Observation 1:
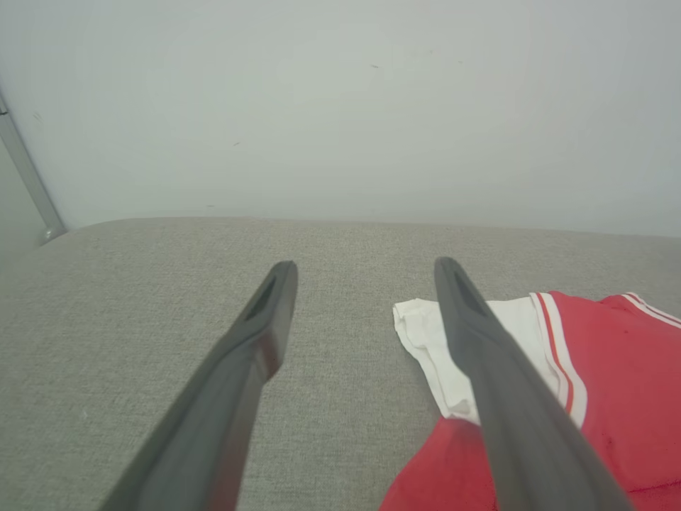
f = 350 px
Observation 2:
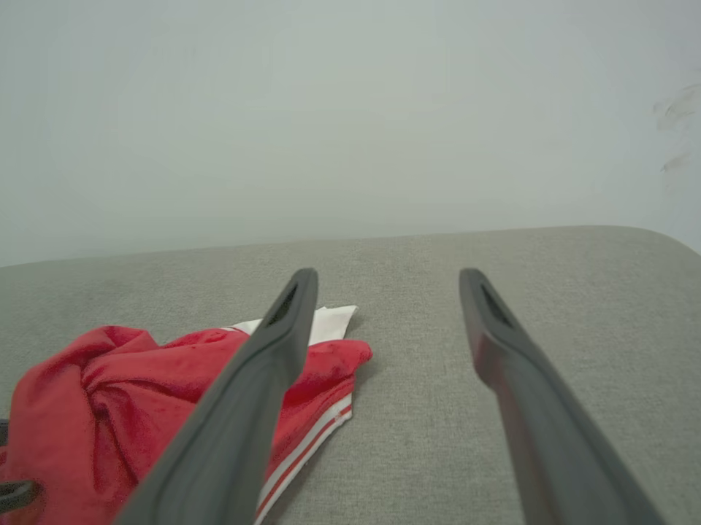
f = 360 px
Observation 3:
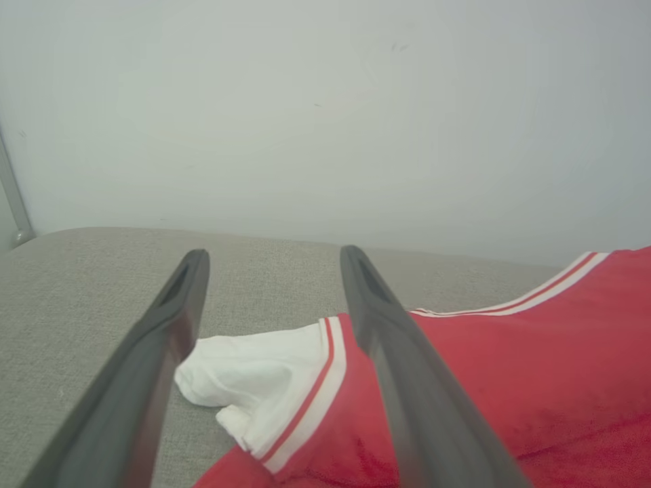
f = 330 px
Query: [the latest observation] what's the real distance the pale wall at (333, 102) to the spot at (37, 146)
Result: 20.4 in.
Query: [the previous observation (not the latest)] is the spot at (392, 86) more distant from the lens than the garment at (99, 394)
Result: Yes.
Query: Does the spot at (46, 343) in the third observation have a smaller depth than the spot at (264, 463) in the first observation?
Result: No.
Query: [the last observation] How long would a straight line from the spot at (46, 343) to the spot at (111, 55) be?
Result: 17.3 in.
